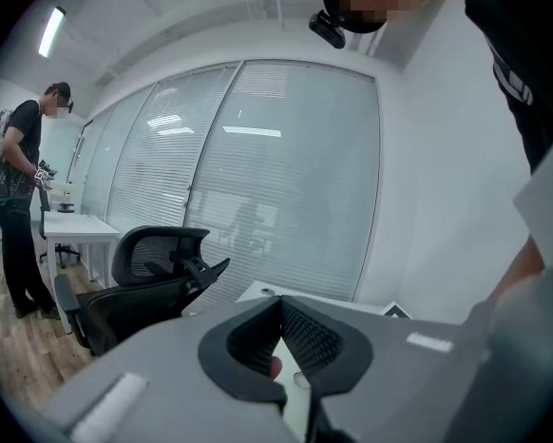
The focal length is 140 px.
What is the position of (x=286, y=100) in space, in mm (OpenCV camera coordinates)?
(59, -794, 779)

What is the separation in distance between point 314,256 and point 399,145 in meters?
0.882

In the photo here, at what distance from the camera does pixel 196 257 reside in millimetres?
392

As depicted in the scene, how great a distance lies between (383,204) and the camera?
0.669 metres

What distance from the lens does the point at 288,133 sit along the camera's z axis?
76.3 centimetres

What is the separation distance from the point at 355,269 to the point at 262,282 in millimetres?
505

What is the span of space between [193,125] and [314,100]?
83.4cm

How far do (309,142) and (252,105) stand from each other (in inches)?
18.74

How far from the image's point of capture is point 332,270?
702 mm

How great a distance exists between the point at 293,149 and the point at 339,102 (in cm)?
50.3

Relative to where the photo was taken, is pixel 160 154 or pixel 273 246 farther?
pixel 160 154

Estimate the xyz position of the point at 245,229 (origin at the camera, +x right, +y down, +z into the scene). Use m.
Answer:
(-0.167, 0.043, 0.762)

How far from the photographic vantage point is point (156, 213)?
2.669 feet

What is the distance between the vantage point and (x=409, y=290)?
557 millimetres

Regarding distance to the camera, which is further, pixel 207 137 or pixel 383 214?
pixel 207 137

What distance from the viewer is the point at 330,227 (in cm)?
71.5

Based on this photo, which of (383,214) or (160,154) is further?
(160,154)

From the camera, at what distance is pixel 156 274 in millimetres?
316

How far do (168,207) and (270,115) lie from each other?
2.837ft

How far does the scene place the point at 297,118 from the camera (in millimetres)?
763

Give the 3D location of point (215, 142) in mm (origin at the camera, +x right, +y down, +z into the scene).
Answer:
(-388, -502, 809)
